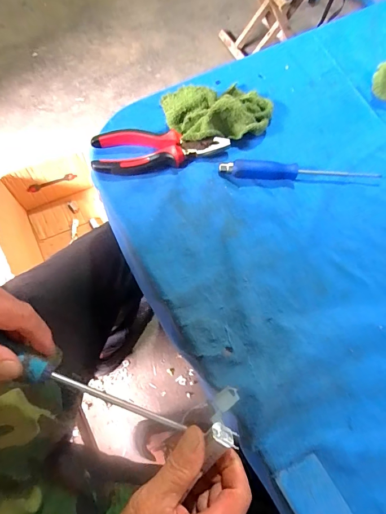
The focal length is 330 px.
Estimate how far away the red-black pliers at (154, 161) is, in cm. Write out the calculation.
Edge pixels: (91, 145), (230, 145)
True size across the view: about 16.4 cm
Size in the image = 230 - 91 = 139 px
Distance = focal length * true size / size in the image = 330 * 16.4 / 139 = 38.9 cm
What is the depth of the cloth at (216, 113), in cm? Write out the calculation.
Edge pixels: (162, 110), (273, 108)
True size across the view: about 13.7 cm
Size in the image = sqrt((273 - 162)^2 + (110 - 108)^2) = 111 px
Distance = focal length * true size / size in the image = 330 * 13.7 / 111 = 40.7 cm
